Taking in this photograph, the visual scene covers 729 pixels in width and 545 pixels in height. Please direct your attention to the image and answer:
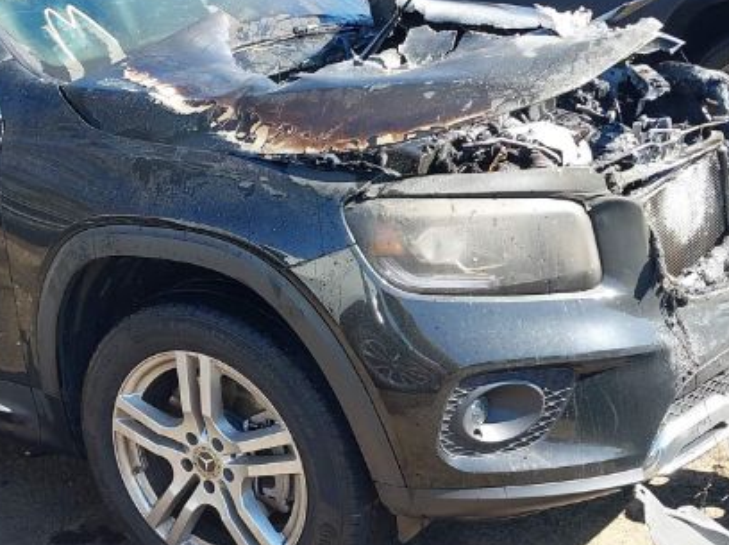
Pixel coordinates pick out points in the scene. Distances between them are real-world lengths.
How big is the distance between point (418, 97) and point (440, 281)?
43 centimetres

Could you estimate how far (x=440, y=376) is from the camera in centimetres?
271

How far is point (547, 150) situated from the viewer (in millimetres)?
3041

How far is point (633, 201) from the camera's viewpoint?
2.88m

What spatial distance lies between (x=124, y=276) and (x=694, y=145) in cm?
156

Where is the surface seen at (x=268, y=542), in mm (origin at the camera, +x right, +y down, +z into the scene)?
(-239, 667, 3038)

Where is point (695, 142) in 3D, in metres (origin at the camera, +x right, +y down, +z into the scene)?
(0.89, -0.36, 3.44)

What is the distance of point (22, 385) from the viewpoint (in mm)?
3383

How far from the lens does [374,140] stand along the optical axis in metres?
2.77

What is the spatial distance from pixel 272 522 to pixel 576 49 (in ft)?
4.62

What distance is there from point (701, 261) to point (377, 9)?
1.33 meters

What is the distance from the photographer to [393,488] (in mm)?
2834

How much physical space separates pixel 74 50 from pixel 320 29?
856 millimetres

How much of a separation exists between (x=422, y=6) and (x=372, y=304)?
1.58 metres

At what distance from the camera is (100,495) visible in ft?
11.6

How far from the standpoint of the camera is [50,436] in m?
3.40

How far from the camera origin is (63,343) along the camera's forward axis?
10.7 ft

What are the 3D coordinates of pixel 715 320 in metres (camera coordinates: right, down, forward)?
(0.83, 0.11, 3.03)
